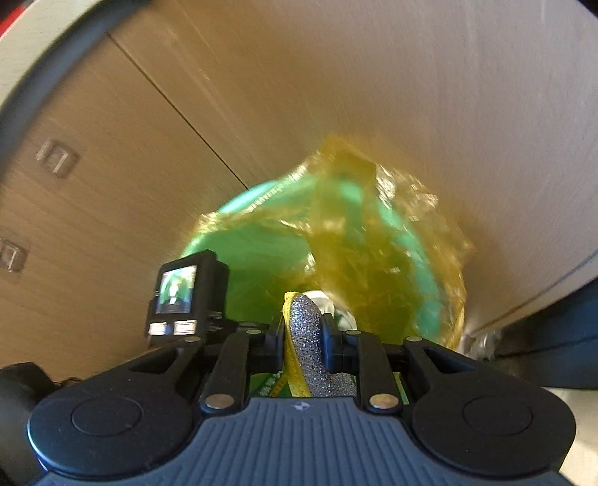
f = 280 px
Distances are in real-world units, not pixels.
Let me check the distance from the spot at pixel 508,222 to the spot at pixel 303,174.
Around 20.6 centimetres, point to point.
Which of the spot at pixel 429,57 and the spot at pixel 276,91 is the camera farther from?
Farther: the spot at pixel 276,91
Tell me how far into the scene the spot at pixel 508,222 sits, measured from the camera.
About 17.4 centimetres.
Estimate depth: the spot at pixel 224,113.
Estimated at 28.7 centimetres.
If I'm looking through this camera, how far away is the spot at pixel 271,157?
34.6 centimetres or so.
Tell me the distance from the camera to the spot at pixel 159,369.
Somewhere near 7.2 centimetres.
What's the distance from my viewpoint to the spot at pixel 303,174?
Maybe 28.9 centimetres.
